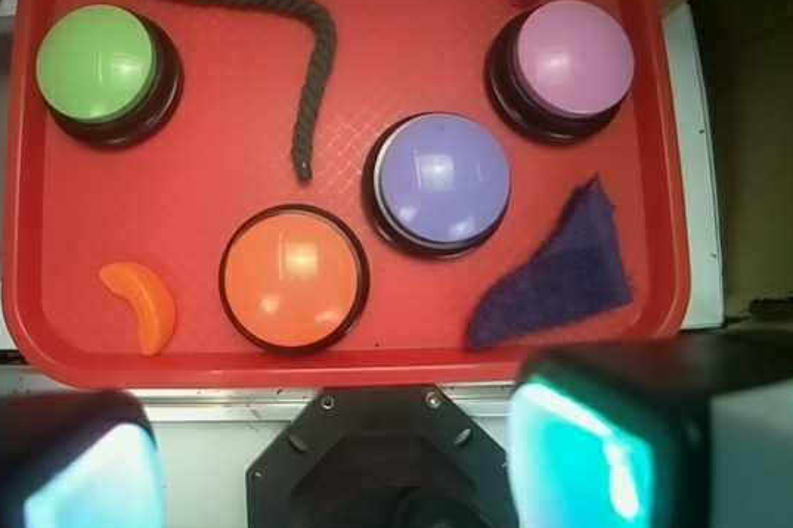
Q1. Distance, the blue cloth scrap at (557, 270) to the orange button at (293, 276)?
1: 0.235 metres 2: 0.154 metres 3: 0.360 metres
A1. 2

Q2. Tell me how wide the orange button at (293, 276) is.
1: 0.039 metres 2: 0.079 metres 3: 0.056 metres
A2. 2

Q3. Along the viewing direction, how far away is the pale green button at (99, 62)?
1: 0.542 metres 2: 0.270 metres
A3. 2

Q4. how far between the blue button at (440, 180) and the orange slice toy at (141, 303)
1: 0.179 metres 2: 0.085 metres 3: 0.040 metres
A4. 1

